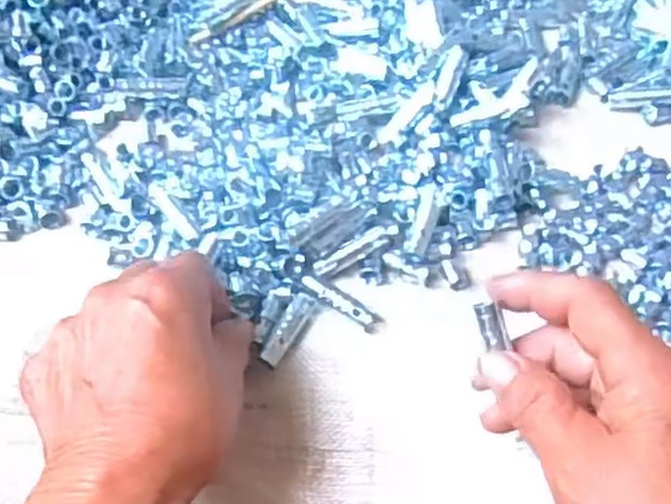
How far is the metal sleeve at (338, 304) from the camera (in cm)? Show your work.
Edge pixels: (303, 275), (378, 327)
Actual span ~ 4.5 cm
Span in pixels = sqrt((378 - 303)**2 + (327 - 275)**2) = 91 px
Focal length ~ 760 px
Distance from the camera = focal length * actual span / span in pixels = 760 * 4.5 / 91 = 37.6 cm
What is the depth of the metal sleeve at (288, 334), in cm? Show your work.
Edge pixels: (311, 295), (267, 365)
Actual span ~ 3.9 cm
Span in pixels = sqrt((311 - 267)**2 + (365 - 295)**2) = 83 px
Distance from the camera = focal length * actual span / span in pixels = 760 * 3.9 / 83 = 35.7 cm
